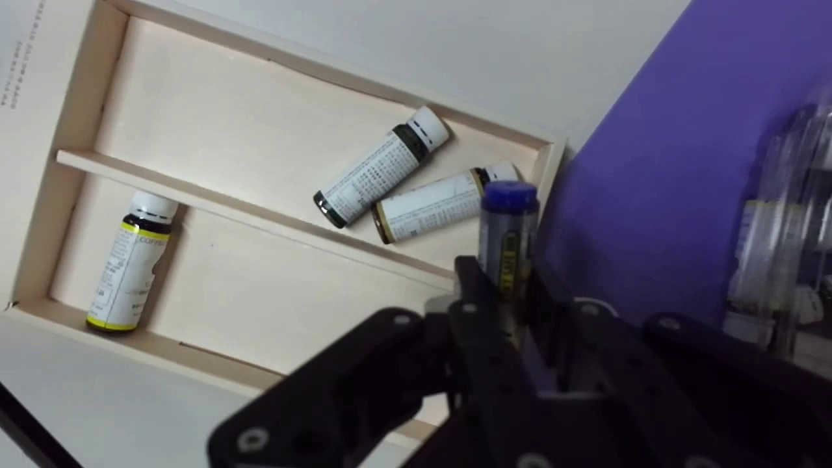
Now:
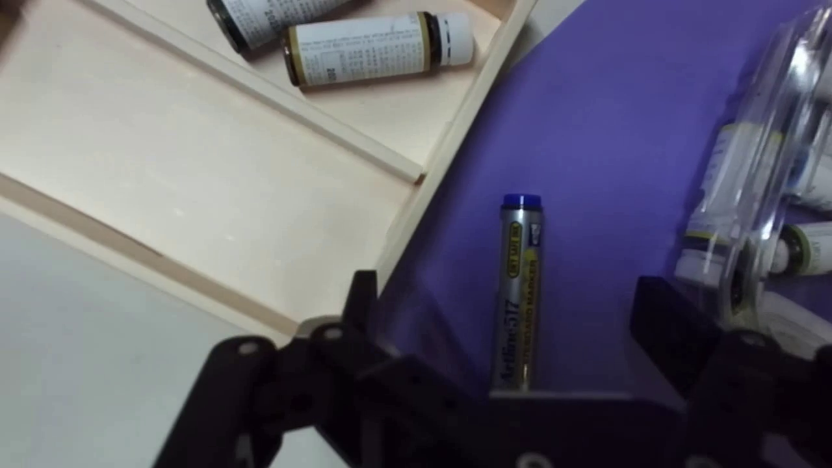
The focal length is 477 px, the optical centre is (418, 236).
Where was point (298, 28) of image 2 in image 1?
[383, 204]
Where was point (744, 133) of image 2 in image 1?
[764, 208]
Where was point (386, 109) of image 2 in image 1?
[458, 240]
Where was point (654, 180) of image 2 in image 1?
[692, 251]
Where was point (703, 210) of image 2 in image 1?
[739, 278]
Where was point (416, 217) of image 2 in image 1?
hidden
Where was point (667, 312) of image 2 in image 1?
on the gripper
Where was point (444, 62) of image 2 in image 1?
hidden
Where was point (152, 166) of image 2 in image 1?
[293, 319]
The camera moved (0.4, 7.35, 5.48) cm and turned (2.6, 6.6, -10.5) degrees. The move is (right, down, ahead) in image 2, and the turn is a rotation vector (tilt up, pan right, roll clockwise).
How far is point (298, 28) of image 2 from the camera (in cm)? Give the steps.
Same point in image 1: (383, 204)
Lens distortion: small
With the camera's turn undone = (383, 204) rotated by (-2.6, -6.6, 10.5) degrees = (332, 214)
Disparity in y = 214 − 28 = 186 px
Pixels from centre = 214 − 236 = -22 px
Depth = (focal length × move down − pixels from centre × move ahead) / disparity = (477 × 7.35 − (-22) × 5.48) / 186 = (3505.95 − (-120.56)) / 186 = 3626.51 / 186 = 19.5 cm
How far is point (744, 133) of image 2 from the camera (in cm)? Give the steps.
Same point in image 1: (764, 208)
Lens distortion: small
With the camera's turn undone = (764, 208) rotated by (-2.6, -6.6, 10.5) degrees = (684, 285)
Disparity in y = 285 − 133 = 152 px
Pixels from centre = 285 − 236 = 49 px
Depth = (focal length × move down − pixels from centre × move ahead) / disparity = (477 × 7.35 − 49 × 5.48) / 152 = (3505.95 − 268.52) / 152 = 3237.43 / 152 = 21.3 cm
